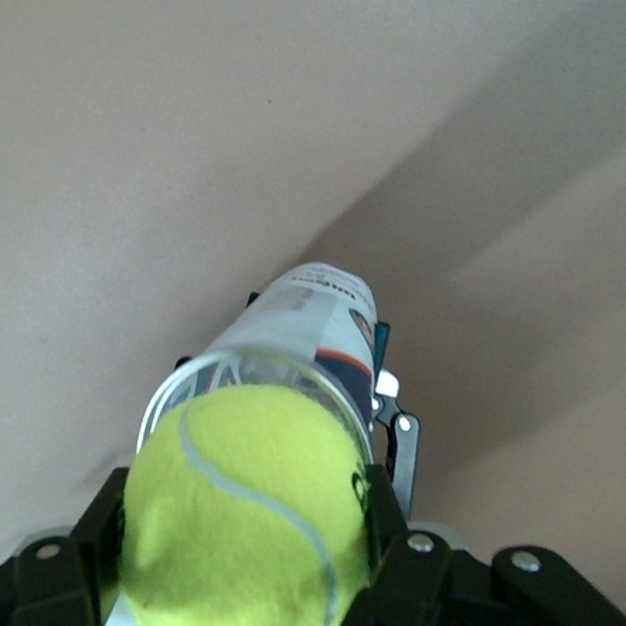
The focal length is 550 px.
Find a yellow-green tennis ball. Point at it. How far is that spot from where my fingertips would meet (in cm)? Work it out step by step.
Where the fingertips would meet: pixel (248, 487), depth ≈ 16.4 cm
Yellow-green tennis ball: pixel (245, 530), depth ≈ 11.7 cm
Ahead = object depth − fingertip depth = 11.7 − 16.4 = -4.7 cm
Right of the fingertips ≈ 0.2 cm
Down from the fingertips ≈ -0.8 cm
Straight-line distance = √(ahead² + right² + down²) = √((-4.7)² + 0.2² + (-0.8)²) = 4.8 cm
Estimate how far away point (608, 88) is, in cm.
30.5
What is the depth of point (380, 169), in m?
0.339
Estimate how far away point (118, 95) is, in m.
0.343
